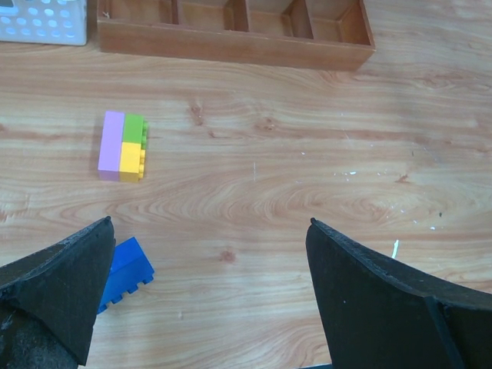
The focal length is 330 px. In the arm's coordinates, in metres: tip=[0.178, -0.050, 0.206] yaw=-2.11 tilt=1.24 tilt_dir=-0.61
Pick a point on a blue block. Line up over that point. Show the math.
Blue block: pixel (131, 269)
Where the gripper would land: (167, 270)
Offset right in the image ≈ -0.034 m
Offset up in the image ≈ -0.003 m
Image right, in the arm's axes = (cos(yaw), sin(yaw)) = (cos(-2.11), sin(-2.11)) = (-0.513, -0.858)
Image up, in the arm's axes = (-sin(yaw), cos(yaw)) = (0.858, -0.513)
Move = offset right × image right + offset up × image up = -0.034 × (-0.513, -0.858) + (-0.003) × (0.858, -0.513) = (0.015, 0.031) m
Target = tip + move = (0.178, -0.050) + (0.015, 0.031) = (0.193, -0.019) m
Length of the move = √(0.015² + 0.031²) = 0.034 m
Lined up to begin with (within 0.02 m)? 0.034 ≥ 0.02, so no
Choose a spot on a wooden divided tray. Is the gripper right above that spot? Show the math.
Wooden divided tray: pixel (138, 22)
Where the gripper would land: (167, 270)
Offset right in the image ≈ -0.051 m
Offset up in the image ≈ 0.255 m
Image right, in the arm's axes = (cos(yaw), sin(yaw)) = (cos(-2.11), sin(-2.11)) = (-0.513, -0.858)
Image up, in the arm's axes = (-sin(yaw), cos(yaw)) = (0.858, -0.513)
Move = offset right × image right + offset up × image up = -0.051 × (-0.513, -0.858) + 0.255 × (0.858, -0.513) = (0.245, -0.087) m
Target = tip + move = (0.178, -0.050) + (0.245, -0.087) = (0.423, -0.137) m
Length of the move = √(0.245² + (-0.087)²) = 0.260 m
Lined up (within 0.02 m)? 0.260 ≥ 0.02, so no
